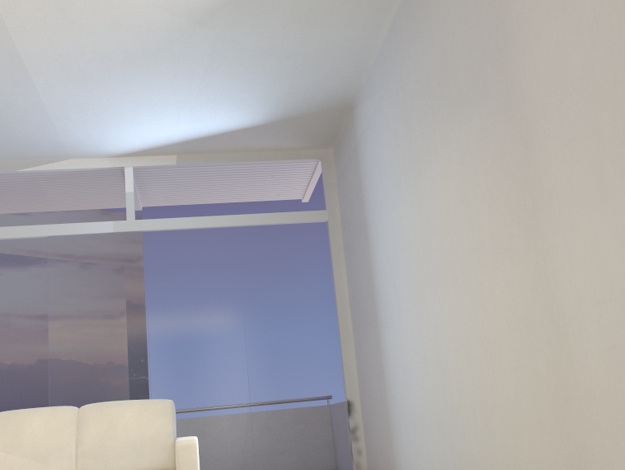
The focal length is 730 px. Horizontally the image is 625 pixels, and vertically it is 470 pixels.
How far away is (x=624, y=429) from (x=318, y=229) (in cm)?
544

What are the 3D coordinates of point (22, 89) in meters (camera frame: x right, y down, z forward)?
(-2.49, -1.24, 6.28)

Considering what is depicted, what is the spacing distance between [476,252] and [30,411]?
311 centimetres

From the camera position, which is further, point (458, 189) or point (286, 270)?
point (286, 270)

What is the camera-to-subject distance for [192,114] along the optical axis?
7101mm

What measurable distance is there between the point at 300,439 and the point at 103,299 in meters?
2.50

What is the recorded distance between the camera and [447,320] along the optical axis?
15.9 feet

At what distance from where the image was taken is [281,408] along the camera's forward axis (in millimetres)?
7560

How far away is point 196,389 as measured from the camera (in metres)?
7.48

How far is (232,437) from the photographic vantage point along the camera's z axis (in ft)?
24.3

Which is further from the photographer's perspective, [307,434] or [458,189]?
[307,434]

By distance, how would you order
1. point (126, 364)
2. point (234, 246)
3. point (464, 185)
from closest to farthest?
point (464, 185) < point (126, 364) < point (234, 246)

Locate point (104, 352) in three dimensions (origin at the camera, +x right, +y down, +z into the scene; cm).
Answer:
(-213, 120, 745)

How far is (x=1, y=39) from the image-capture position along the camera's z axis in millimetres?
5494

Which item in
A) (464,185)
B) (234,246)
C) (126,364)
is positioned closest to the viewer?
(464,185)

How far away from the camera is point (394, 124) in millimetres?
5816

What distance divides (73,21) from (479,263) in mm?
3406

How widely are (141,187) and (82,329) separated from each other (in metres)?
2.01

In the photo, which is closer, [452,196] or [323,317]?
[452,196]

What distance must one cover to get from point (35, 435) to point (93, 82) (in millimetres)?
3024

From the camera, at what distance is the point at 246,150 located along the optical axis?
26.8 feet

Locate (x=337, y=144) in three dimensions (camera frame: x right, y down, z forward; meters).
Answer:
(0.28, -0.99, 8.04)

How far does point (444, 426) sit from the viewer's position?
5.02 metres
